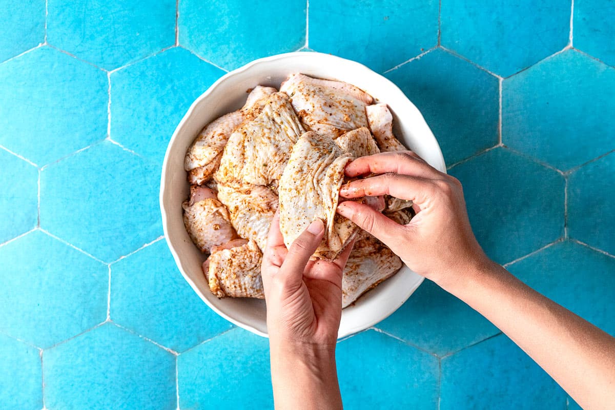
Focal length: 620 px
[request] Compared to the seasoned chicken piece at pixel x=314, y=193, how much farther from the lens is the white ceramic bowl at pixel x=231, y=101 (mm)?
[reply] 113 millimeters.
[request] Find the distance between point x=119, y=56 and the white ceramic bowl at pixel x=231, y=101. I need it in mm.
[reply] 181 millimeters.
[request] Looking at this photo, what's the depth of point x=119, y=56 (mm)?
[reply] 783 millimeters.
